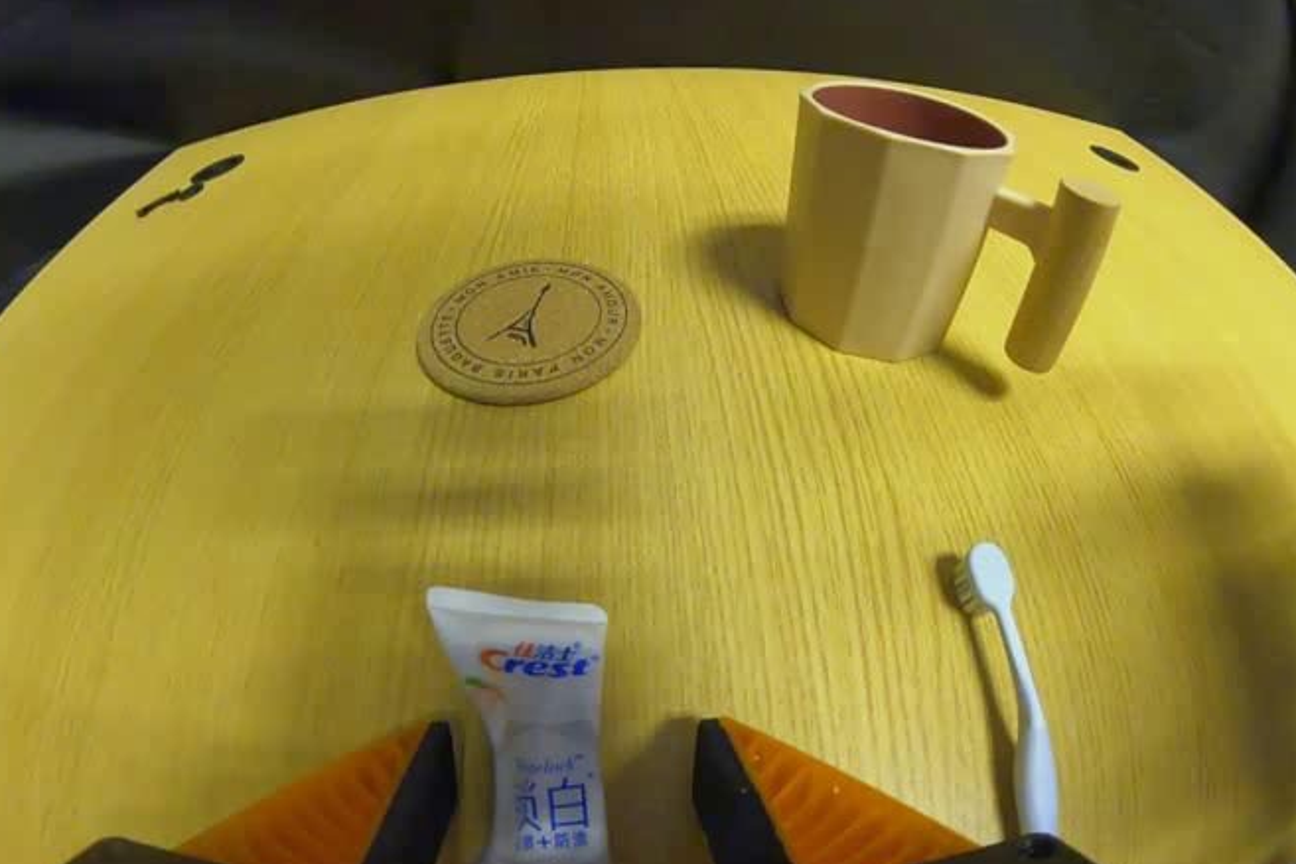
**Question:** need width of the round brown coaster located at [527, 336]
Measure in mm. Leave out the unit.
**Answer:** 89

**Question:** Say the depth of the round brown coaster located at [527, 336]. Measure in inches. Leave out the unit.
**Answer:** 9.7

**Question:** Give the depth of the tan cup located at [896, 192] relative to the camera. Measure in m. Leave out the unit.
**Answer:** 0.159

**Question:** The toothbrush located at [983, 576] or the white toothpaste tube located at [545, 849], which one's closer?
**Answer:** white toothpaste tube

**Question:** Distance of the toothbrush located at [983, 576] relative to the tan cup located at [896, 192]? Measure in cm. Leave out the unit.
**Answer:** 13.4

